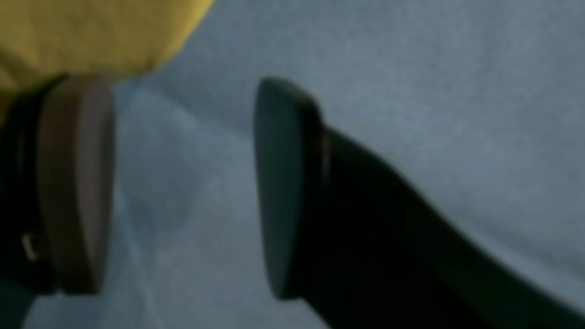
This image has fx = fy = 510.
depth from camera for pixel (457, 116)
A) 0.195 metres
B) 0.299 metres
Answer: A
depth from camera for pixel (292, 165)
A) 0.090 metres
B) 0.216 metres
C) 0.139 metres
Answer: A
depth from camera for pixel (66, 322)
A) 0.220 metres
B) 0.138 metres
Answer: B
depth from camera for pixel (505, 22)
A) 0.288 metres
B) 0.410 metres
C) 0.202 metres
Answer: C
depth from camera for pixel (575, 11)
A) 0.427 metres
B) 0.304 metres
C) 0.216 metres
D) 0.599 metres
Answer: C
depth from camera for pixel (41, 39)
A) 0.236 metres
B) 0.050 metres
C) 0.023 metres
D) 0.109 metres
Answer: D
